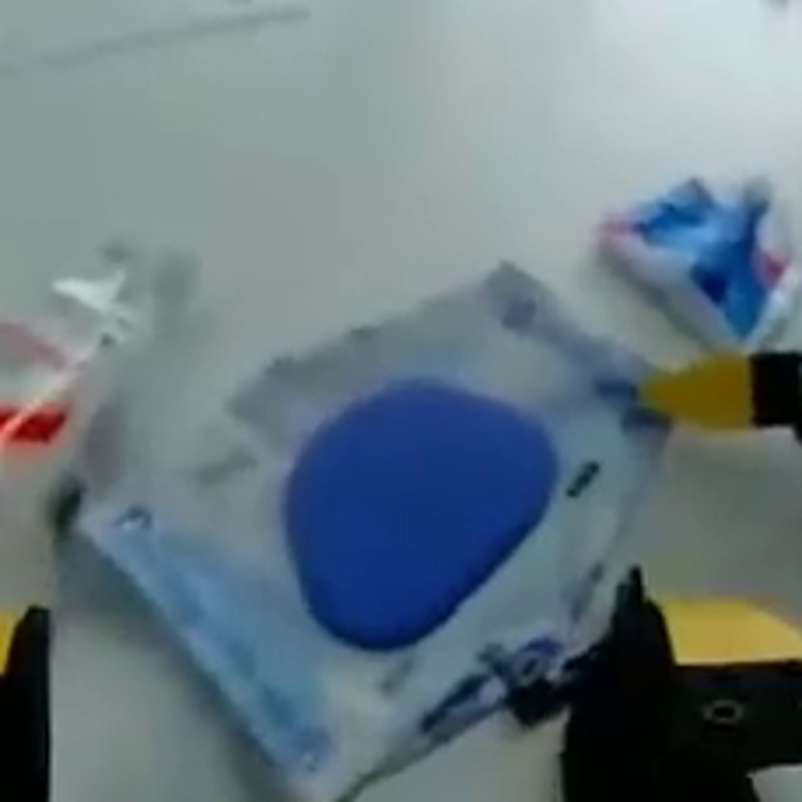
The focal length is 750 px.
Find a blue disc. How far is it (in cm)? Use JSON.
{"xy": [408, 499], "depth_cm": 23.5}
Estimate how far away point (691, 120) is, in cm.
52.4
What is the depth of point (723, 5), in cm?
82.7
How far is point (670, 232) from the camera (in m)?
0.383
